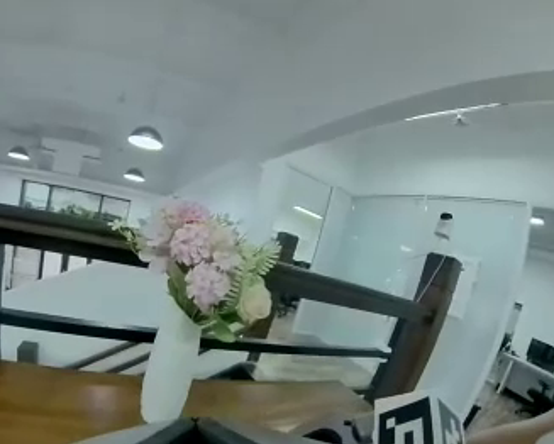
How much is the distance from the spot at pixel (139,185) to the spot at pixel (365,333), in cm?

573 centimetres

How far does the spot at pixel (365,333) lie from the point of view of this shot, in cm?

315 centimetres

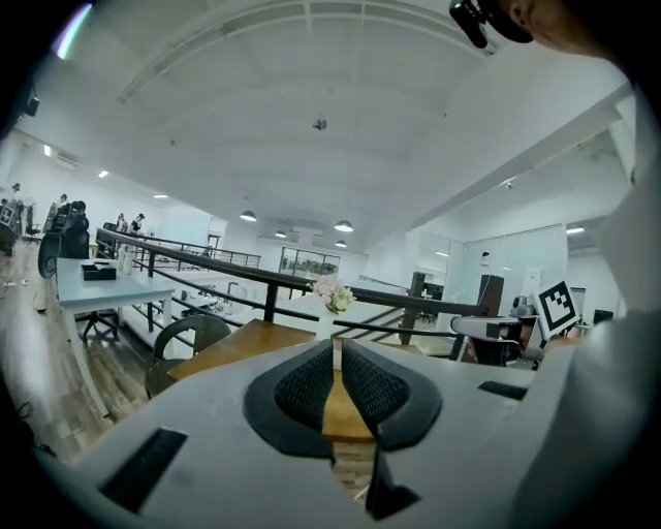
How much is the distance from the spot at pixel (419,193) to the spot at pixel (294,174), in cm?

318 centimetres

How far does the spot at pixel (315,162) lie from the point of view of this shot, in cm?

332 centimetres

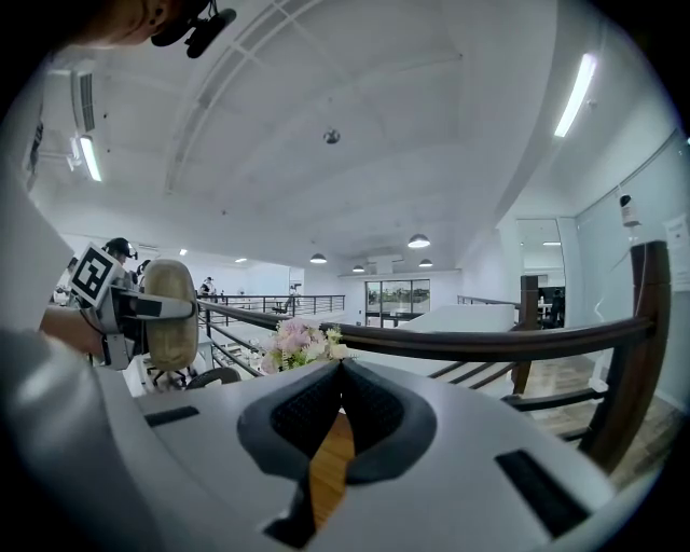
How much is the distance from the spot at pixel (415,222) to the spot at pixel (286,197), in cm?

371 centimetres

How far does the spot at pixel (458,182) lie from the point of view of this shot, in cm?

275 centimetres

